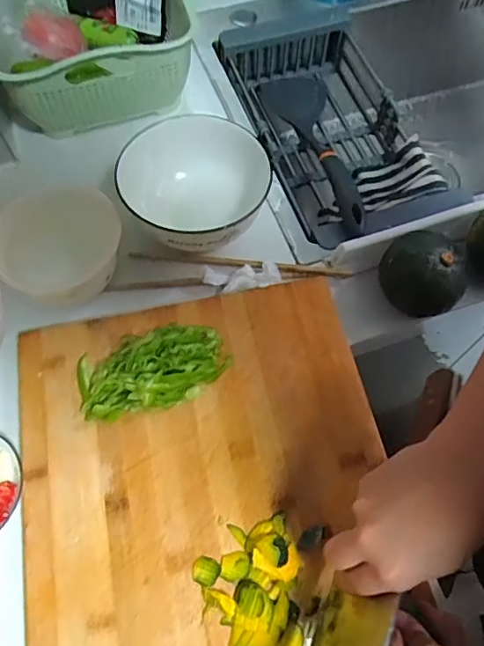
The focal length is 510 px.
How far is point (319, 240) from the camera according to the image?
571 mm

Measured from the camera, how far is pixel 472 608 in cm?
45.4

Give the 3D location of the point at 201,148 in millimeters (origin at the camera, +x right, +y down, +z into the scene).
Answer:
(-43, -181, 531)

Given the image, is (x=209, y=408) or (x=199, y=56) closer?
(x=209, y=408)

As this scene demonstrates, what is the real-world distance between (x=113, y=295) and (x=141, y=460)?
174mm

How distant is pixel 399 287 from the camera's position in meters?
0.491

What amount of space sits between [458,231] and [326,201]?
7.45 inches

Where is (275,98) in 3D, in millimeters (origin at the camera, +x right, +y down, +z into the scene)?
(50, -339, 770)

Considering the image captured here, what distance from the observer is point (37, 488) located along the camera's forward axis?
0.429m

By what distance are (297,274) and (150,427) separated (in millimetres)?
216

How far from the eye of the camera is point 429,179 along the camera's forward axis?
2.075 feet

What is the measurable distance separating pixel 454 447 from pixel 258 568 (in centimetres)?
19.0

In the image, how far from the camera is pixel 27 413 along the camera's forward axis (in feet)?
1.498

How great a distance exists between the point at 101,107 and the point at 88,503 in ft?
1.419

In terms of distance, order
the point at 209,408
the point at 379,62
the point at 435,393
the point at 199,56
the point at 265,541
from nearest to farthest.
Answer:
the point at 265,541 < the point at 209,408 < the point at 199,56 < the point at 379,62 < the point at 435,393

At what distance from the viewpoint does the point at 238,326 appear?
0.489 m

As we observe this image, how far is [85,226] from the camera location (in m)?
0.496

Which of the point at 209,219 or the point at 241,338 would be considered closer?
the point at 241,338

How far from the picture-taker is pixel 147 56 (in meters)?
0.547

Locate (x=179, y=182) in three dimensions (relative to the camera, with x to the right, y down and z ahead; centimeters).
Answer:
(-6.5, -14.8, 53.9)

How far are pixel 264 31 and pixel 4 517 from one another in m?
0.673

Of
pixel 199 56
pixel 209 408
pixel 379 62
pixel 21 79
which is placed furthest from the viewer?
pixel 379 62

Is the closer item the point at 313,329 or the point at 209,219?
the point at 313,329
